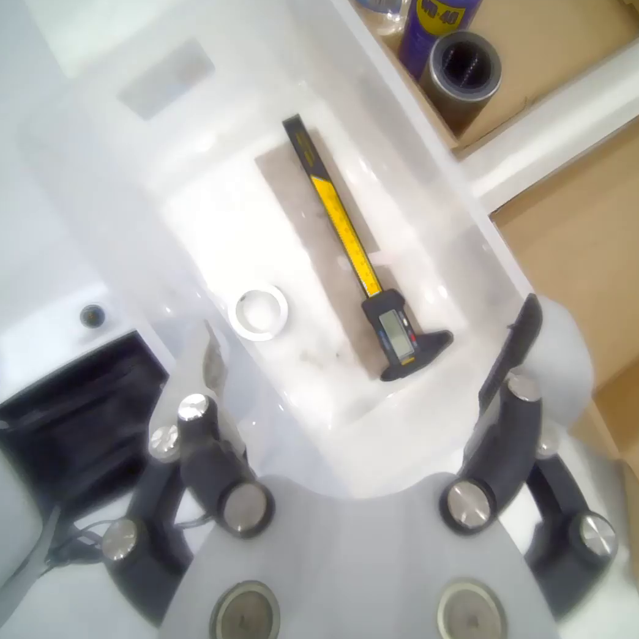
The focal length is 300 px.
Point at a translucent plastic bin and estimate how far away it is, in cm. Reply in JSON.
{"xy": [164, 156], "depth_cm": 24.1}
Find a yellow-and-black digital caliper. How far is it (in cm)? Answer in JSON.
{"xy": [409, 351], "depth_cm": 24.6}
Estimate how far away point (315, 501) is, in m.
0.06
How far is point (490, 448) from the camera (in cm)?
6.9
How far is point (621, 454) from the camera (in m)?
0.21
